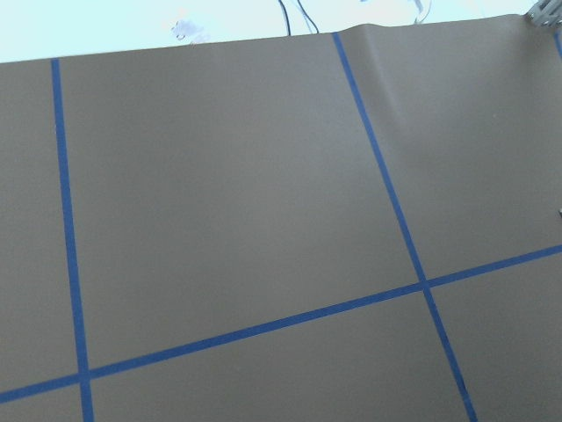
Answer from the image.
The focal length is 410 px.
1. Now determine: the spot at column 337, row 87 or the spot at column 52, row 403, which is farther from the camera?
The spot at column 337, row 87.
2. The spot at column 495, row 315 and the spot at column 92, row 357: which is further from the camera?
The spot at column 495, row 315.
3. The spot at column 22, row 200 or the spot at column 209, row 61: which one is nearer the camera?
The spot at column 22, row 200.
